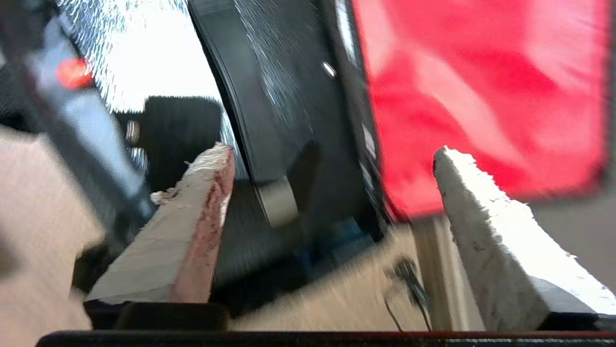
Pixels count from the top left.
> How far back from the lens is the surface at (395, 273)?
22 inches
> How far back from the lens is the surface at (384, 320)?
23 inches
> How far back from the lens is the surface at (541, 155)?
11 inches
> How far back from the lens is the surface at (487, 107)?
11 inches
